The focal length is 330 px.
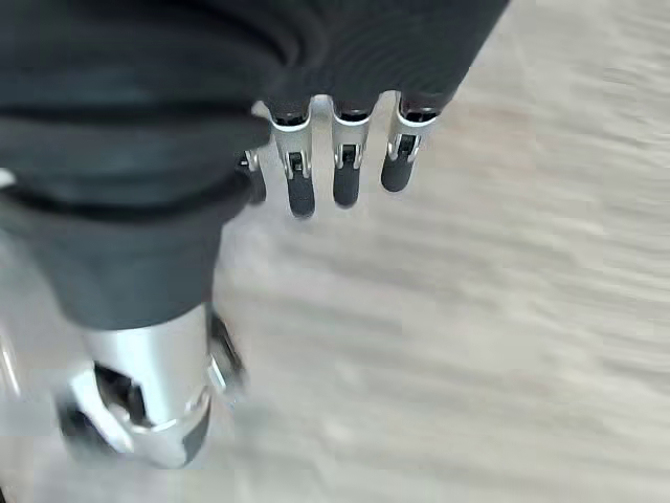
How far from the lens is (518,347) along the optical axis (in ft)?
2.190

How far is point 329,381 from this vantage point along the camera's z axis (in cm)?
59.8

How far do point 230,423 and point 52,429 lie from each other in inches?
10.75

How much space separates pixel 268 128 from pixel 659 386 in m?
0.961

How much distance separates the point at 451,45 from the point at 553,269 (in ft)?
2.815

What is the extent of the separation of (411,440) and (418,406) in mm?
58

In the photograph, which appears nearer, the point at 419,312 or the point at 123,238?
the point at 123,238

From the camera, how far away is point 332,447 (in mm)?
556

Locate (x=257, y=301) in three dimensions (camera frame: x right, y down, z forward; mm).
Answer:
(-122, 64, 641)

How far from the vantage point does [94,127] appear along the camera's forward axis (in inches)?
2.10

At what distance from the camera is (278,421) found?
22.10 inches

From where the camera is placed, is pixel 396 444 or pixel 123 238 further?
pixel 396 444

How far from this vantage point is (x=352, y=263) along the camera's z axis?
2.295 feet

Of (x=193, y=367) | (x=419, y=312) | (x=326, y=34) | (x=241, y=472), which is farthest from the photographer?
(x=419, y=312)

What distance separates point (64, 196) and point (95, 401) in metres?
0.244

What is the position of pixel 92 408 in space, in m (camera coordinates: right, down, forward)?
(-0.173, 0.106, 0.252)

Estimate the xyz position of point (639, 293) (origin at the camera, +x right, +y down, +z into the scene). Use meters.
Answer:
(0.736, 0.058, 0.754)

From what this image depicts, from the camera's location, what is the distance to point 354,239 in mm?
724

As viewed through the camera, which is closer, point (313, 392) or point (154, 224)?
point (154, 224)

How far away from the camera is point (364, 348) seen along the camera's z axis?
0.630m

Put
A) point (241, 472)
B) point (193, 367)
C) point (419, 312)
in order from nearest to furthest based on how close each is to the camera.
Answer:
point (193, 367) < point (241, 472) < point (419, 312)

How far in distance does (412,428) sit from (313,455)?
18.0 centimetres

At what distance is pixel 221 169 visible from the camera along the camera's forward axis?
73mm
